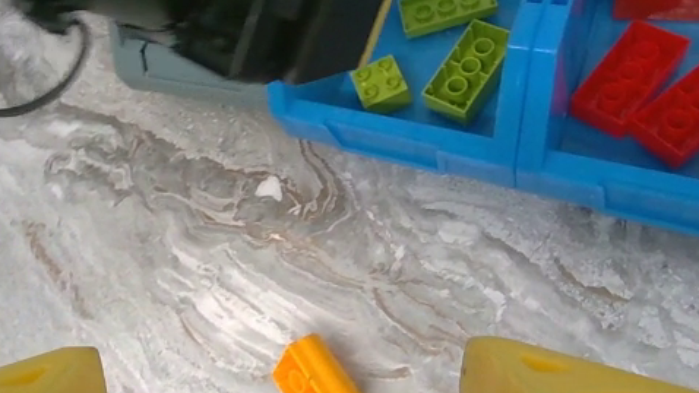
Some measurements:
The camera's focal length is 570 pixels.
[request] After turning the picture upside down, would the red block at (688, 116) end up nearer the bottom edge than the small red plastic lego brick at (645, 57)?
[reply] No
[request] If the red block at (688, 116) were shoved to the right across the picture, would it head toward the middle or the edge?
[reply] The edge
[request] Which side of the red block at (688, 116) do I nudge, right or left, so it ends up farther from the middle of the image?
[reply] Left
